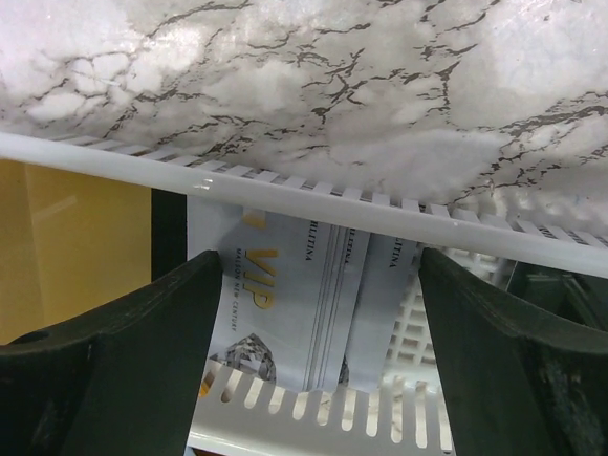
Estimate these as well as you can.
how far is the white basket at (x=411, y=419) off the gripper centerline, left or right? 1.4 in to the right or so.
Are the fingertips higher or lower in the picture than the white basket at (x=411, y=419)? The fingertips are higher in the picture.
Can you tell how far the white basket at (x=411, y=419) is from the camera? It's roughly 6.4 in from the lens.
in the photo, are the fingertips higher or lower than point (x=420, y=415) In the photo, the fingertips appear higher than point (x=420, y=415).
